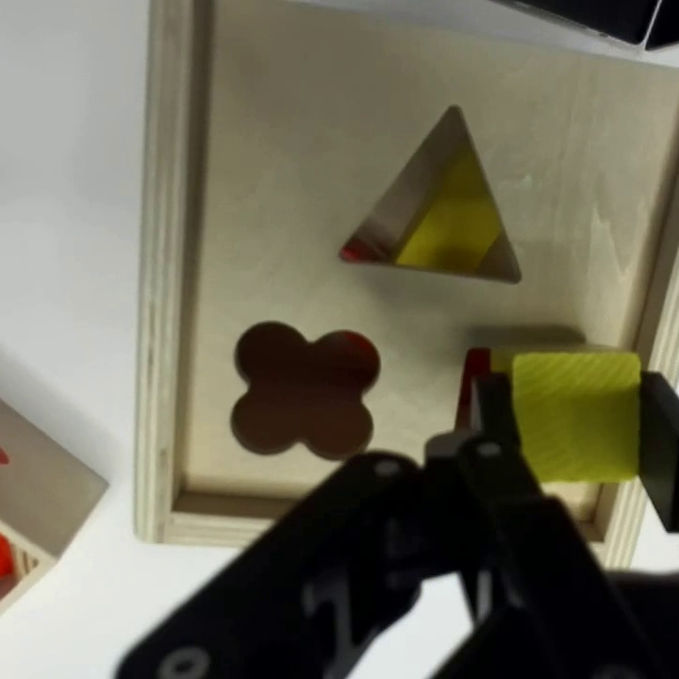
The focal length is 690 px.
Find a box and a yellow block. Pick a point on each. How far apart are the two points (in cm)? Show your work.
Box: at (304, 92), depth ≈ 16.5 cm
Yellow block: at (575, 389), depth ≈ 16.2 cm
Gap across the image ≈ 9.6 cm
Depth gap = 16.5 - 16.2 = 0.3 cm
Straight-line distance = √(gap across the image² + depth gap²) = √(9.6² + 0.3²) = 9.6 cm
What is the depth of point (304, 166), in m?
0.171
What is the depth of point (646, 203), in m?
0.183
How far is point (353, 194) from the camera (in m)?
0.174
